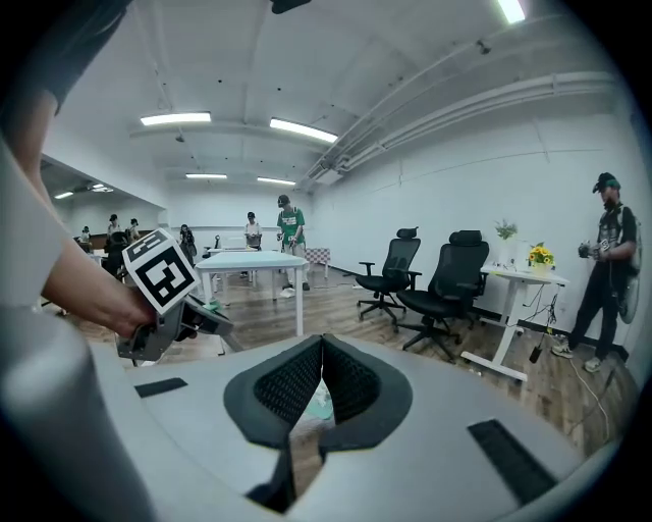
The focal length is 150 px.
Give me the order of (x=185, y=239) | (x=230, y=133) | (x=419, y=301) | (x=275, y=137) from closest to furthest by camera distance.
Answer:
(x=419, y=301)
(x=230, y=133)
(x=275, y=137)
(x=185, y=239)

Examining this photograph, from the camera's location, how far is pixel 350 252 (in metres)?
4.25

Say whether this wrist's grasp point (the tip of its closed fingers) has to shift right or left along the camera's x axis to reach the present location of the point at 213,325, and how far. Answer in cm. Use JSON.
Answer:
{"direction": "left", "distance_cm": 16.7}

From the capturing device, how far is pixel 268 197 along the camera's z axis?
5.46m

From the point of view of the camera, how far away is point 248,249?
2.72 m

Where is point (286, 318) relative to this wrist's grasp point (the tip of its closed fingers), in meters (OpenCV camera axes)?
(-0.426, 0.658, 1.628)

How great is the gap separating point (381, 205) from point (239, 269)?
3.17m

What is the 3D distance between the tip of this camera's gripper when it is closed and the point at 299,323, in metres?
1.34

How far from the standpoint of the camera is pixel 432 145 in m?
2.01

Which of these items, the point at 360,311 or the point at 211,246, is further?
the point at 211,246

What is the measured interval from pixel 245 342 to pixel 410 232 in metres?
2.30

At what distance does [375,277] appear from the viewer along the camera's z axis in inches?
78.47

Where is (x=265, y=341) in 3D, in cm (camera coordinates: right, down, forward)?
(-53.3, 75.8, 127.0)

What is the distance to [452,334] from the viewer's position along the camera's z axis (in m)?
1.08

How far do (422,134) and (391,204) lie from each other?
57.56 inches

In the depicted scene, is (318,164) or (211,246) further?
(211,246)

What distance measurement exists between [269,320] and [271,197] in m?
5.12

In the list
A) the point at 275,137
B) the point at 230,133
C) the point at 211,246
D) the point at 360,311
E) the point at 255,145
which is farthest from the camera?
the point at 211,246

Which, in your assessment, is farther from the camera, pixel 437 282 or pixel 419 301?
pixel 437 282

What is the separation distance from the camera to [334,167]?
372.0 cm

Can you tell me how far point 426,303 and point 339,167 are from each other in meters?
3.78

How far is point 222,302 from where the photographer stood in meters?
2.04

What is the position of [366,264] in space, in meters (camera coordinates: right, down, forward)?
(0.590, 0.079, 2.061)

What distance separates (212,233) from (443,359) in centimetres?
646.7

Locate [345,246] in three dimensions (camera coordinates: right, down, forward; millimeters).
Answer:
(661, -369, 4447)

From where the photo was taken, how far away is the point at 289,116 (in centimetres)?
257.1

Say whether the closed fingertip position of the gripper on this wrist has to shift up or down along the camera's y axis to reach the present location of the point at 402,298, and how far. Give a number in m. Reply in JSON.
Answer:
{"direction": "down", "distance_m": 0.287}
